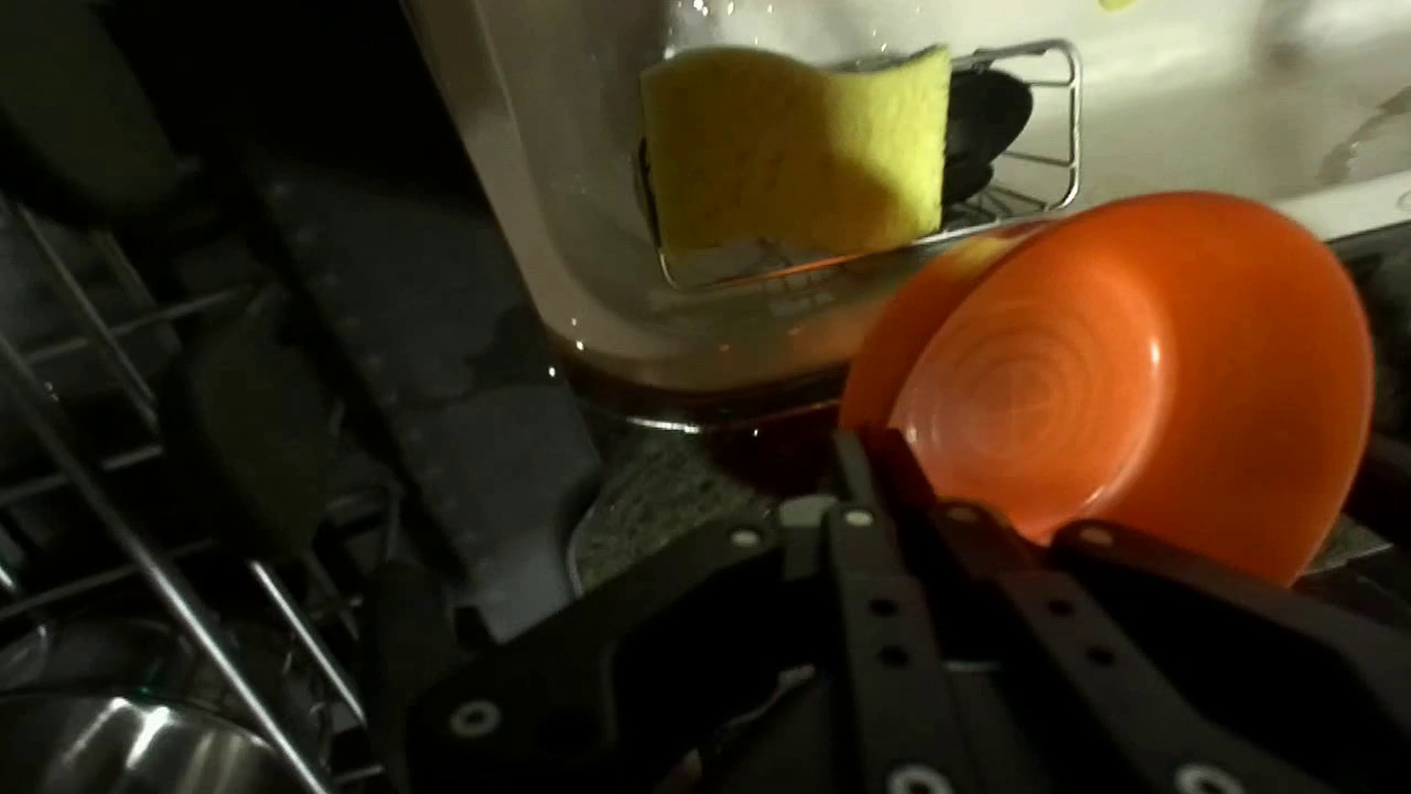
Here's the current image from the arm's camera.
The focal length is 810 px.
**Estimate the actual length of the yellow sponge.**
around 115 mm

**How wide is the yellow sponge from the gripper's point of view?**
around 67 mm

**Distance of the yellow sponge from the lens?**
around 301 mm

